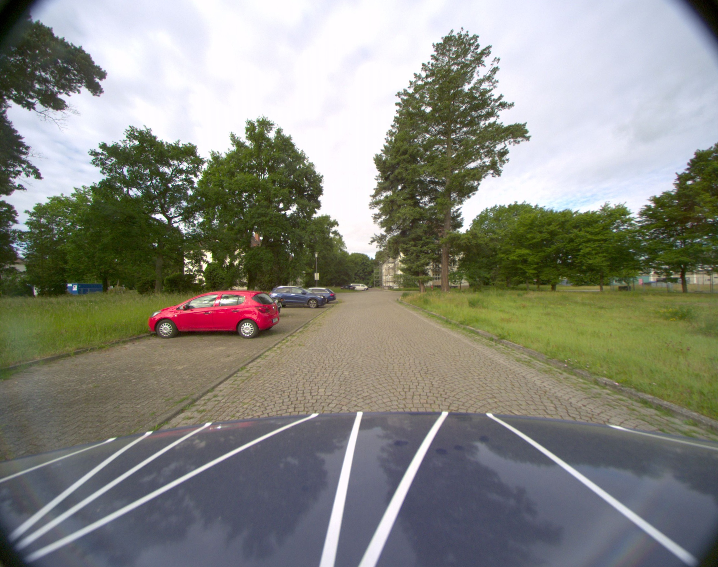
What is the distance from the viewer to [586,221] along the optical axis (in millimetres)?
29326

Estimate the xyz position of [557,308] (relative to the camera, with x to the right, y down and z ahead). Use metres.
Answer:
(10.59, 1.17, 13.56)

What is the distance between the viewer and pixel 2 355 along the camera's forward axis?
5459 millimetres

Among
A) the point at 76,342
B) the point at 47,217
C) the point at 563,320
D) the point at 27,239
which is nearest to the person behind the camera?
the point at 76,342

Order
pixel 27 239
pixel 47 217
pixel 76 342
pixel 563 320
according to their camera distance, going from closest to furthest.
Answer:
pixel 76 342 < pixel 563 320 < pixel 27 239 < pixel 47 217

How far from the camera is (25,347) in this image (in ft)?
18.6

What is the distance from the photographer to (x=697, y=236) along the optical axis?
1849 cm

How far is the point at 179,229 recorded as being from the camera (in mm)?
32467

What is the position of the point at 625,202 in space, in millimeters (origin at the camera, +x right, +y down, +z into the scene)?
(29020, -9181, 27610)

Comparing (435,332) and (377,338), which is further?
(435,332)

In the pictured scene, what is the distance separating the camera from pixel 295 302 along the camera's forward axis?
58.8ft

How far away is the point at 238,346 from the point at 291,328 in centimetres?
297

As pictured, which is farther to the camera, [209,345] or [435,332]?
[435,332]

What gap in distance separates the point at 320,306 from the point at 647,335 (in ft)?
51.1

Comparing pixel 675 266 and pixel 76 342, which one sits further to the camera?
pixel 675 266

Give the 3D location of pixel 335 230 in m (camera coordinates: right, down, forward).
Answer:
(-7.32, -16.65, 75.39)

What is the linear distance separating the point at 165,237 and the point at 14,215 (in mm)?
31726

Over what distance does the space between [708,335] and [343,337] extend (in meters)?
9.72

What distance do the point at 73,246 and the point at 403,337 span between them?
4799 centimetres

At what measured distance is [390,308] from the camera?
17854mm

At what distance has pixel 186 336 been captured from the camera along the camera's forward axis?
25.4ft

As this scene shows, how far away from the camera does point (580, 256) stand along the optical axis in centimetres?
2953

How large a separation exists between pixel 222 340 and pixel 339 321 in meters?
4.85
